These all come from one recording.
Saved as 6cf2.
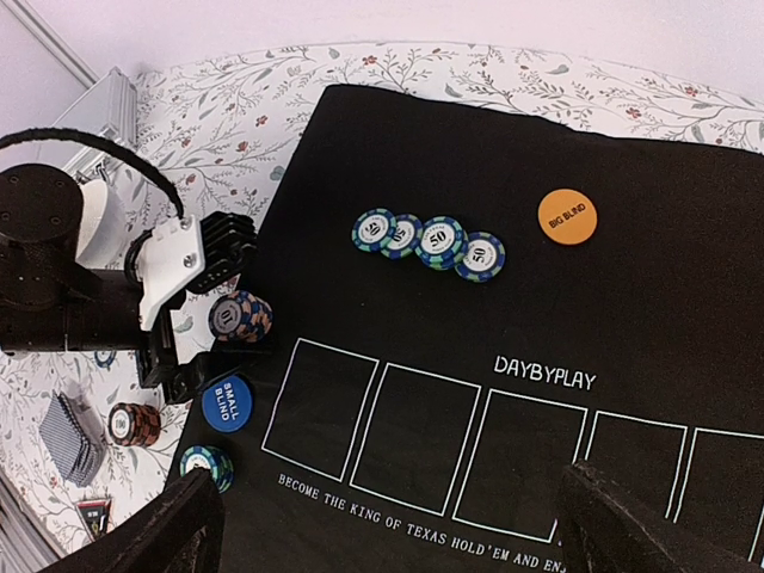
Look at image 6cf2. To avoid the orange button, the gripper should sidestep left.
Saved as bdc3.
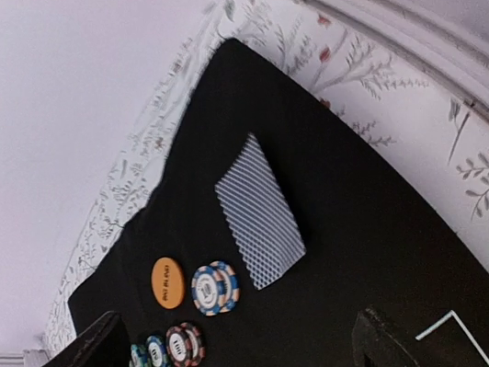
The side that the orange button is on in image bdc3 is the left.
